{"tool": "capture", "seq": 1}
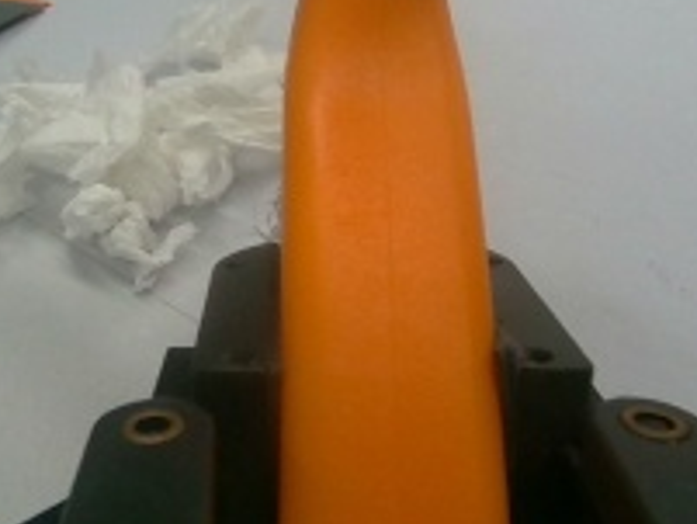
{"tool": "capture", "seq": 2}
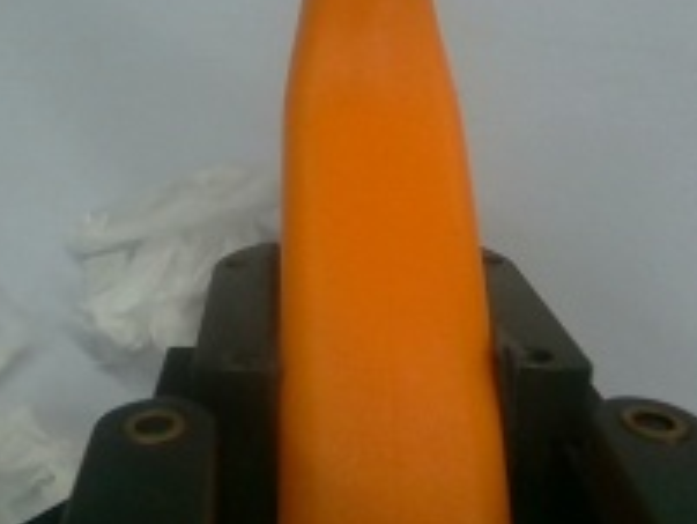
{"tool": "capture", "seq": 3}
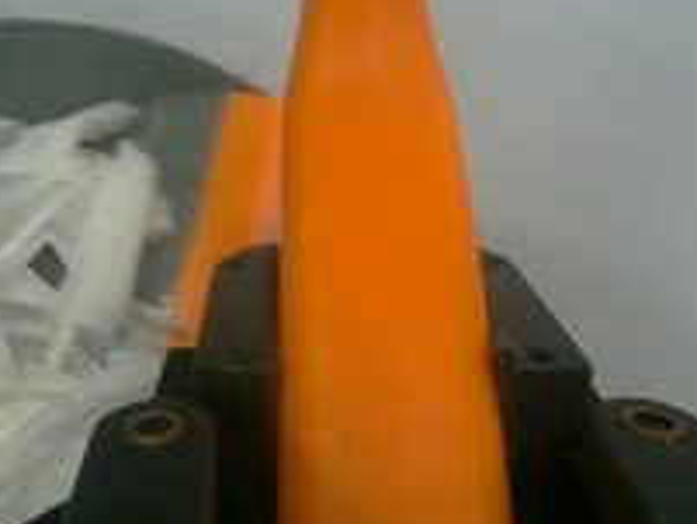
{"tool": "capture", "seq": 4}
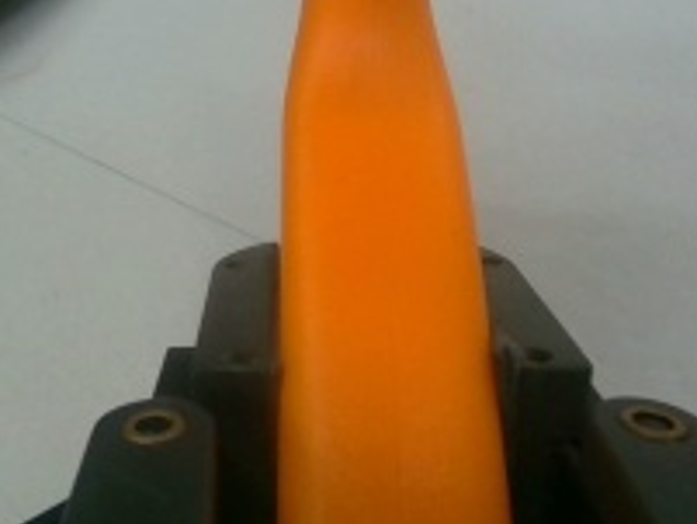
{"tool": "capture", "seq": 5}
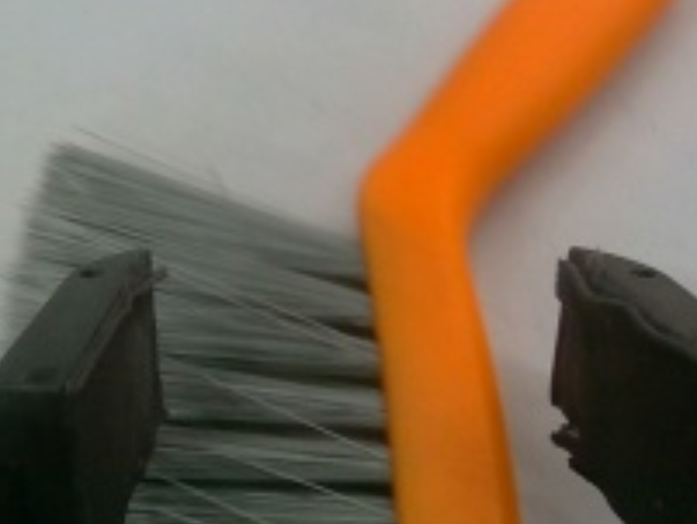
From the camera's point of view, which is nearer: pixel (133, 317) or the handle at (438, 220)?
pixel (133, 317)
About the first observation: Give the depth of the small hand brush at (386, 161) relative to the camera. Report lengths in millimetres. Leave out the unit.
85
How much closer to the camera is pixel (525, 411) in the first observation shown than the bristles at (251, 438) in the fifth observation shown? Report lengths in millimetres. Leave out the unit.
32
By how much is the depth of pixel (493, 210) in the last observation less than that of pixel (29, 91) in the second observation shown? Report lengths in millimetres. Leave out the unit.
55
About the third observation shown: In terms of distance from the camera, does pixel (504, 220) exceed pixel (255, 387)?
yep
